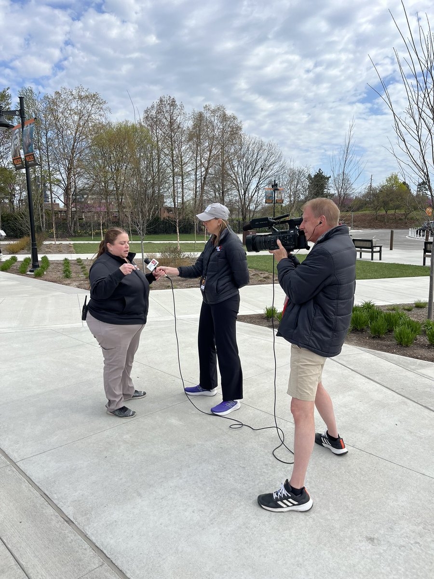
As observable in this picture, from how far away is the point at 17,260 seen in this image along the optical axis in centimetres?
1712

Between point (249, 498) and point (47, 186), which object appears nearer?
point (249, 498)

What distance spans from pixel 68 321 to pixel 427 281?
9.97 metres

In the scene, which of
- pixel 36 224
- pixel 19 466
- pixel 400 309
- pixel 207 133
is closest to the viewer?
pixel 19 466

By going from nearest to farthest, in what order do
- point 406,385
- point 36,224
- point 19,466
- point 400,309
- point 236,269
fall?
point 19,466
point 236,269
point 406,385
point 400,309
point 36,224

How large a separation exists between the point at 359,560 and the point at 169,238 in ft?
133

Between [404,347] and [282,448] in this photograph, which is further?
[404,347]

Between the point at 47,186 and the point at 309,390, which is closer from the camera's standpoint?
the point at 309,390

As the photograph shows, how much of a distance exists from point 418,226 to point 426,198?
51.9 metres

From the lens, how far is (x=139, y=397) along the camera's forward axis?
382 centimetres

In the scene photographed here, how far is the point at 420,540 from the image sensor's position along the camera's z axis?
203 cm

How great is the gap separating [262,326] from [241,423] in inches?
131

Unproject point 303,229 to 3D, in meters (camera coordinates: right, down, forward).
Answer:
(0.53, -0.36, 2.41)

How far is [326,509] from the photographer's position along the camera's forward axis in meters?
2.27

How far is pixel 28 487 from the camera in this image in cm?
249

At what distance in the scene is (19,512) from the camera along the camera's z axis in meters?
2.26

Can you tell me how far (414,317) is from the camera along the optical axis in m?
6.99

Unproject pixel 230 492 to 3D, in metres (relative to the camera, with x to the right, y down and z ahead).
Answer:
(0.08, 1.26, 2.44)

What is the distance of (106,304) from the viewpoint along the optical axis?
3.28m

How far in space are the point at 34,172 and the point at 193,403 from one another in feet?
112

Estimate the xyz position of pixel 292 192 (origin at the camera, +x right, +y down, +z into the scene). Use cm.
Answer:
(763, -976, 3947)

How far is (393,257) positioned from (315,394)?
18.9 m

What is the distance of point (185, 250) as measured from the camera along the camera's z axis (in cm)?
2236
